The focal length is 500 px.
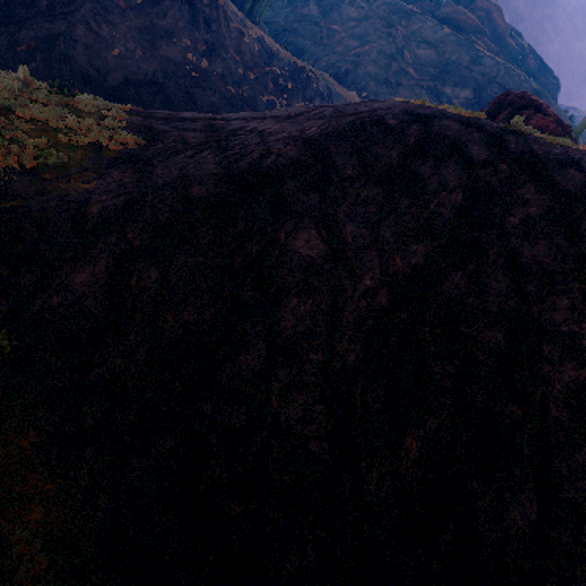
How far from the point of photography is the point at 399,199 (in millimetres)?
10036

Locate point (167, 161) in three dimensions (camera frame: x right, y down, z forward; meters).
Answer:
(-2.67, -2.81, 11.45)

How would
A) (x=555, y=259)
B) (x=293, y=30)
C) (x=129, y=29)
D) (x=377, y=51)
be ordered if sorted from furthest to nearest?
1. (x=293, y=30)
2. (x=377, y=51)
3. (x=129, y=29)
4. (x=555, y=259)

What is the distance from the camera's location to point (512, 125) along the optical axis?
12618 mm

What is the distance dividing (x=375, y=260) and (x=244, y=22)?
30611 mm

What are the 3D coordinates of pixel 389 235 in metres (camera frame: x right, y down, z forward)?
(1.81, -1.03, 9.30)

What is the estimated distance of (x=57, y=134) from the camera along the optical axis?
1174 cm

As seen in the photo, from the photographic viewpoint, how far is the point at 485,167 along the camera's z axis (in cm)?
1029

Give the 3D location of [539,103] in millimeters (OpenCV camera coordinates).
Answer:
(8073, -6131, 16581)

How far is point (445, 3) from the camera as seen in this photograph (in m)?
54.5

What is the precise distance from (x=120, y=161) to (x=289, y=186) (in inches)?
150

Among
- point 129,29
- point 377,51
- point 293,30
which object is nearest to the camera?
point 129,29

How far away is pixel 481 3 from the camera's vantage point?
53.9 m

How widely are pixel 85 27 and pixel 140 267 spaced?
19.2m

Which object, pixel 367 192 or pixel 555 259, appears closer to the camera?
pixel 555 259

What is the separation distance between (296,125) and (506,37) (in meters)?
52.6

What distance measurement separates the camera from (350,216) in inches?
383

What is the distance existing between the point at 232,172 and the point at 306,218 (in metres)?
2.16

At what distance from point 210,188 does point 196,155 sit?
174cm

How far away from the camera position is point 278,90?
110 ft

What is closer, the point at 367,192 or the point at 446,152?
the point at 367,192

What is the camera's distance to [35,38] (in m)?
21.9

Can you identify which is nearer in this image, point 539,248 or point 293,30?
point 539,248
